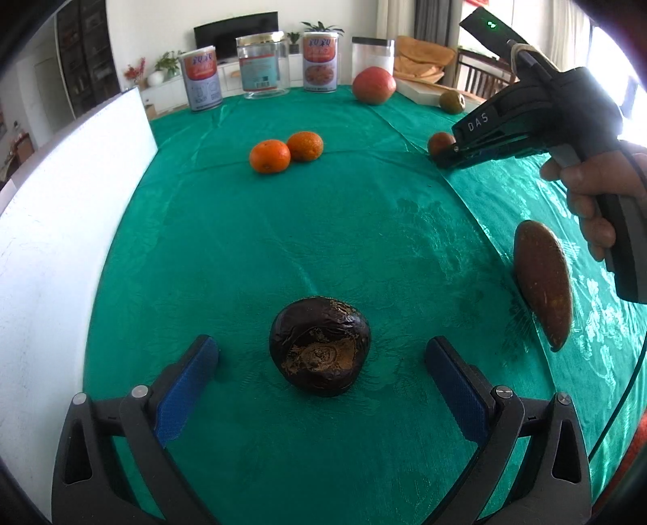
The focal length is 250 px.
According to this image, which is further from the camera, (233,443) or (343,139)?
(343,139)

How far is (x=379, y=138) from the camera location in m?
0.245

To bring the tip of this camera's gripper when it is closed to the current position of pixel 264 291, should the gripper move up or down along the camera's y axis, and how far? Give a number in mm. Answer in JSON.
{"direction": "up", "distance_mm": 22}

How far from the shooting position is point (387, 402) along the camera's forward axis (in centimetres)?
9.7

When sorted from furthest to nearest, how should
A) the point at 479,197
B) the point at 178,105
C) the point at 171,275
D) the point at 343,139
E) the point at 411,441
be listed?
the point at 178,105 → the point at 343,139 → the point at 479,197 → the point at 171,275 → the point at 411,441

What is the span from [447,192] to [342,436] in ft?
0.643

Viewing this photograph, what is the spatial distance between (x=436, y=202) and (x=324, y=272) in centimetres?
11.2

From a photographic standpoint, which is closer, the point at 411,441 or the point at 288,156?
the point at 411,441

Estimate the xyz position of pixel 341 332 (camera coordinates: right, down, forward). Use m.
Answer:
(0.008, 0.024, 0.090)

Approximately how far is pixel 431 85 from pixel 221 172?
0.456m

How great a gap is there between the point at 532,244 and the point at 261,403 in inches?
6.91

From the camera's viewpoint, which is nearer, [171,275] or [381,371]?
[381,371]

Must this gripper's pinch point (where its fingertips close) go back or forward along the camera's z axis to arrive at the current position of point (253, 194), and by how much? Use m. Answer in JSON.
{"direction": "forward", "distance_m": 0.052}

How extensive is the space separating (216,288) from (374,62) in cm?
47.8

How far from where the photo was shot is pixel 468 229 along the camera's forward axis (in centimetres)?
16.2

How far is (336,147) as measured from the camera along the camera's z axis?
228 mm

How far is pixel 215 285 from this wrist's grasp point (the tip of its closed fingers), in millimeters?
64

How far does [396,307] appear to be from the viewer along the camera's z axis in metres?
0.125

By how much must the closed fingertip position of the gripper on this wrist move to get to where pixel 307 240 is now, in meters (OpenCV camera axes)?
(-0.007, -0.051, 0.023)

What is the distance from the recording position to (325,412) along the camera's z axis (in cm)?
9.5

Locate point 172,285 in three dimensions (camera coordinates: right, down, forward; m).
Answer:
(-0.090, 0.011, 0.133)

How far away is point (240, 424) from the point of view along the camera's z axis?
91 millimetres

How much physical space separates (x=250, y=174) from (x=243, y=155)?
40 mm

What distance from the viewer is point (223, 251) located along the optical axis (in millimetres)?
149

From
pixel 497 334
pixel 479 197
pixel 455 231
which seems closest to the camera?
pixel 497 334

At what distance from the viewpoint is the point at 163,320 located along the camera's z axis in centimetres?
12.0

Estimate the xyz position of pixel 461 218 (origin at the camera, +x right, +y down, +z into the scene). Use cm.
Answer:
(11.0, -3.7, 16.8)
